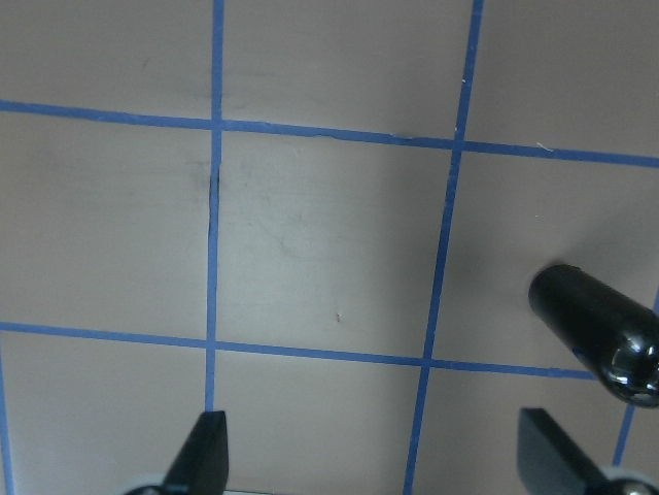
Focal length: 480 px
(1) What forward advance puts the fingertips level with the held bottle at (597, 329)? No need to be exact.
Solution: 9 inches
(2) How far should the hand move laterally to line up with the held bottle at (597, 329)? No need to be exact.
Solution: right 8 inches
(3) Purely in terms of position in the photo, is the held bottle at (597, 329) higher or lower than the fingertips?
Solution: higher
